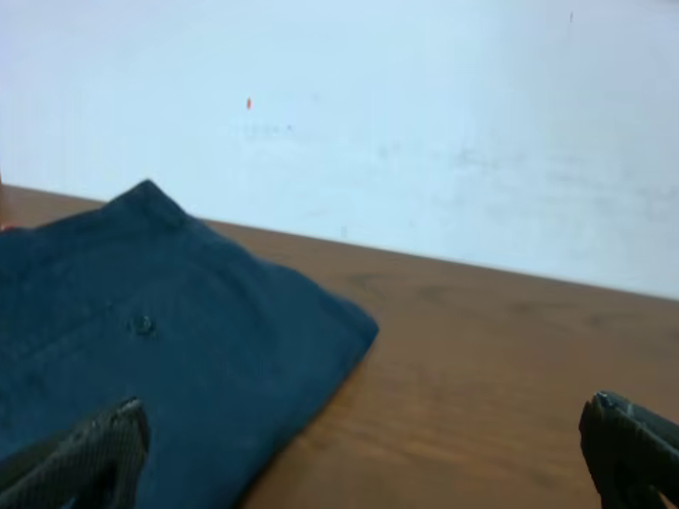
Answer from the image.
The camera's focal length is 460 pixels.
Q: Which is farther out, the point at (419, 389) or the point at (269, 202)?
A: The point at (269, 202)
Q: Say which is nearer to the lens: the small button at pixel (142, 325) or the point at (241, 84).
A: The small button at pixel (142, 325)
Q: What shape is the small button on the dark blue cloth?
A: Round
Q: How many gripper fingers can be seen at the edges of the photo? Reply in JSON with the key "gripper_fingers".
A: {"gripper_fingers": 2}
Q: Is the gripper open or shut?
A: Open
